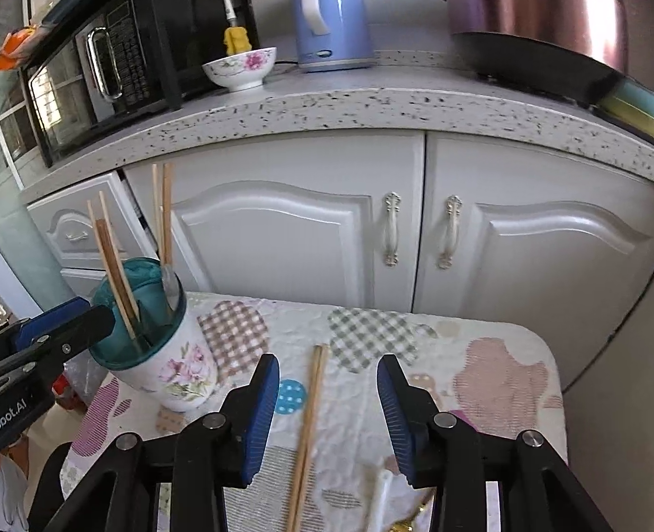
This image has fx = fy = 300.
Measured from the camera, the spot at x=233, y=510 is 20.1 cm away.
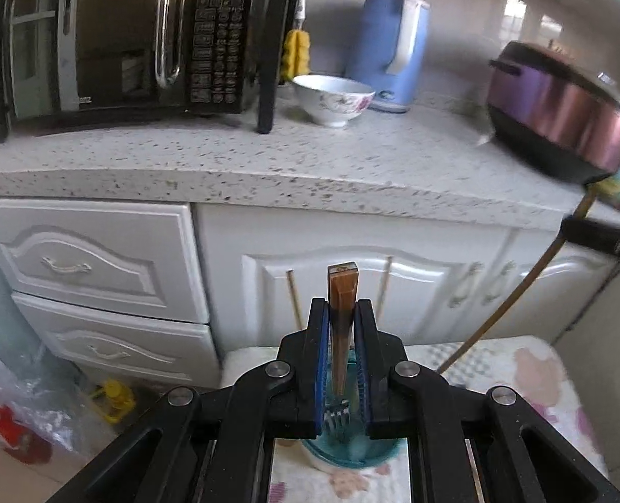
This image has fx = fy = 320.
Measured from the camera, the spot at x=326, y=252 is 41.5 cm away.
